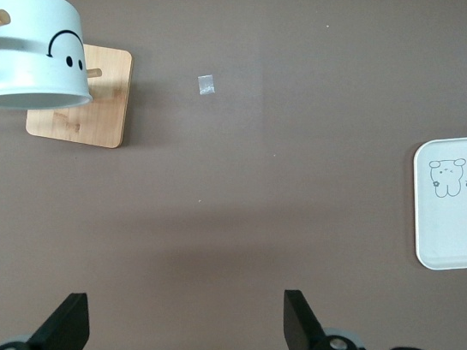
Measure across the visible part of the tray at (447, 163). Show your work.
Physical span ≈ 21.9 cm
Edges: (447, 139), (447, 269)
Span in the image = 269 − 139 = 130 px
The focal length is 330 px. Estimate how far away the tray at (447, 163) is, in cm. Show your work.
Depth = focal length × physical span ÷ span in the image = 330 × 21.9 ÷ 130 = 55.6 cm
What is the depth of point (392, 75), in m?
0.536
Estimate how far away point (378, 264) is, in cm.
56.3
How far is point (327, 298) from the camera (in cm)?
57.0
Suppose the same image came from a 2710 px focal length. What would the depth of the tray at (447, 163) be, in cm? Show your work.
Depth = focal length × physical span ÷ span in the image = 2710 × 21.9 ÷ 130 = 456.5 cm
